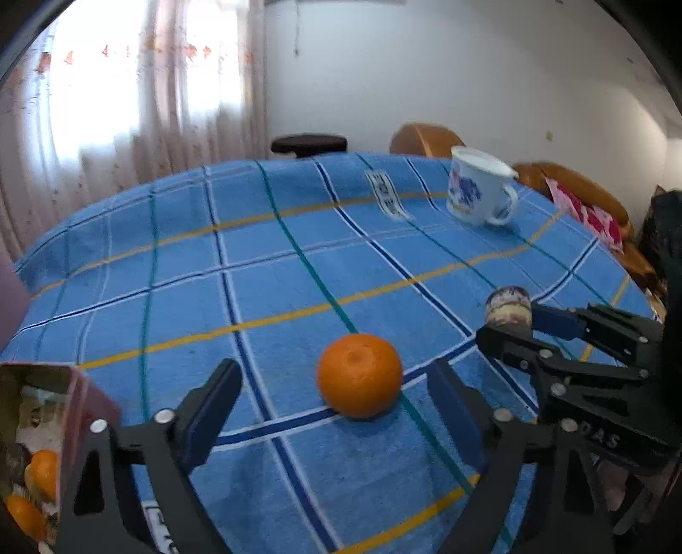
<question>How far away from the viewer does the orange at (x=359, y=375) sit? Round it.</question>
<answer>0.12 meters</answer>
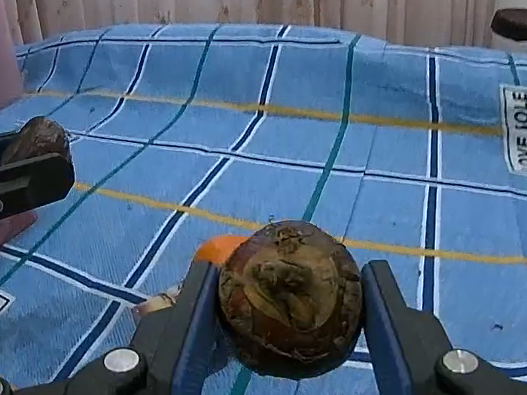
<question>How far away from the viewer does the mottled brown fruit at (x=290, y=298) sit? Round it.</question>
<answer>0.10 meters</answer>
